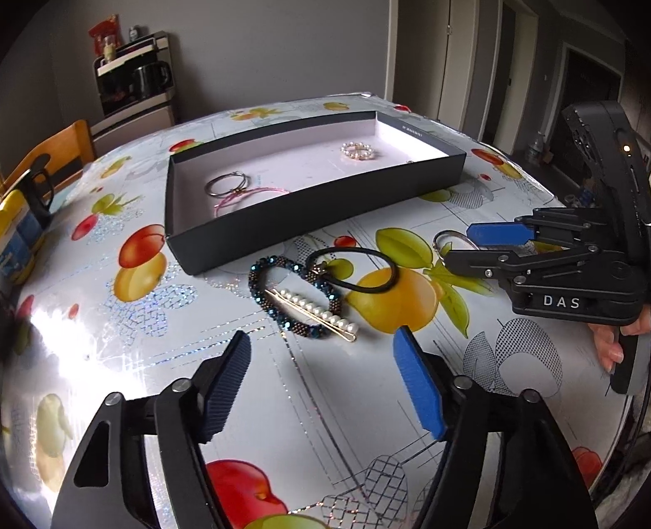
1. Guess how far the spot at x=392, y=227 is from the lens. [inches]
About 8.3 inches.
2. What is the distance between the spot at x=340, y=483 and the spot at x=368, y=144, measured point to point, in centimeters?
approx 36.3 centimeters
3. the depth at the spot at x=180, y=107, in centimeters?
About 101.0 centimeters from the camera.
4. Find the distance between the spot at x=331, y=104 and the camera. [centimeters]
Roughly 52.0 centimeters.
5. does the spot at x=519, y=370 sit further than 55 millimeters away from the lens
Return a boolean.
true
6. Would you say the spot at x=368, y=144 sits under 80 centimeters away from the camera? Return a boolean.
true
